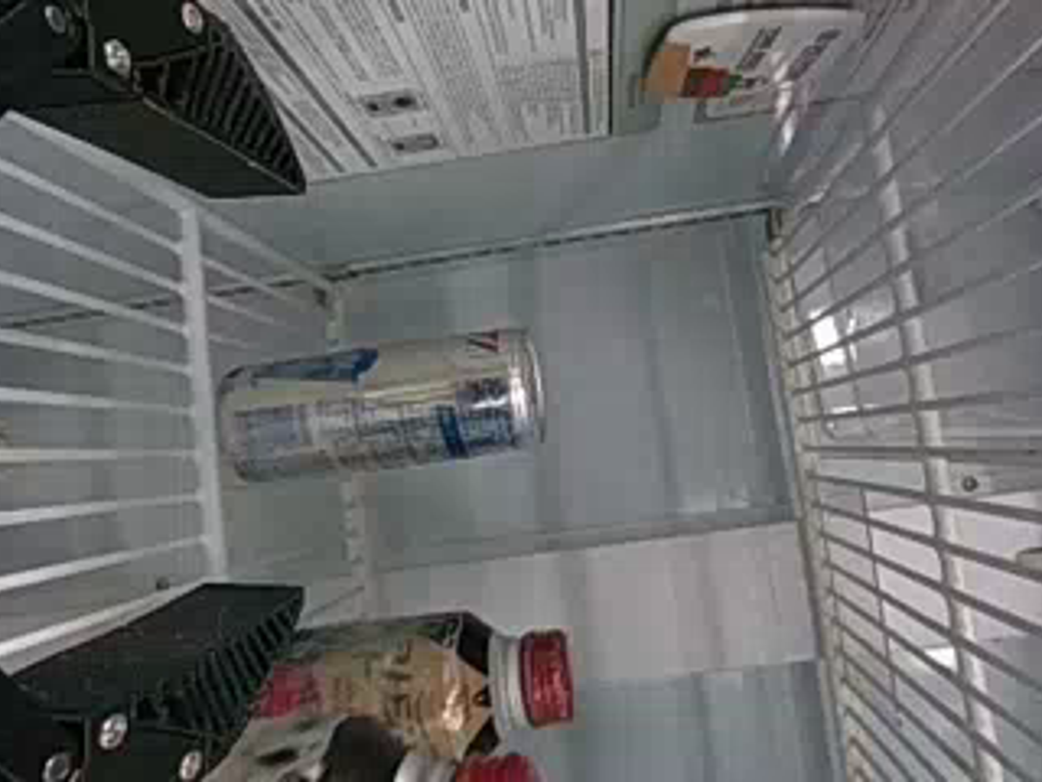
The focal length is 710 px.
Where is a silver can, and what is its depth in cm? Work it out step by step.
Pixel: (395, 405)
Endpoints: (219, 429), (539, 386)
Size in pixels = √((539 − 219)² + (429 − 386)²) = 323 px
Actual size ≈ 13.2 cm
Distance from the camera = focal length × actual size / size in pixels = 710 × 13.2 / 323 = 29.0 cm
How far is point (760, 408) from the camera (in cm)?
44.4
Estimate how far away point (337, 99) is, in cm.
24.5
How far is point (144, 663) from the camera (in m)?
0.12
